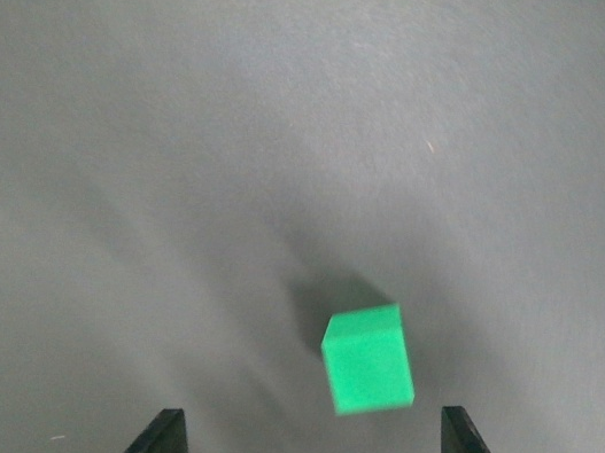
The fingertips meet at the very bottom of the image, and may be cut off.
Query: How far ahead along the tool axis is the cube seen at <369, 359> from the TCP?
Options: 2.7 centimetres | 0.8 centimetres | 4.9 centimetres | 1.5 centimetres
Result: 2.7 centimetres
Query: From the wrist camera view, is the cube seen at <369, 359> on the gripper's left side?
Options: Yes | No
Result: No
